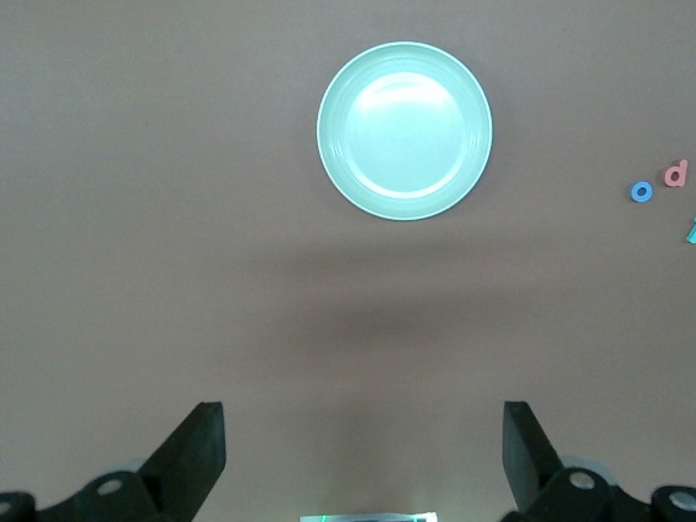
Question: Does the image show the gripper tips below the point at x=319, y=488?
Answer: No.

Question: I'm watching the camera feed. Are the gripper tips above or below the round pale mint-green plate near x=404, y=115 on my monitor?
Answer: The gripper tips appear below the round pale mint-green plate near x=404, y=115 in the picture.

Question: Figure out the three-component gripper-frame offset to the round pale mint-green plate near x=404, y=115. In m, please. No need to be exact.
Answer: 0.02 m to the right, 0.17 m up and 0.40 m forward from the fingertips.

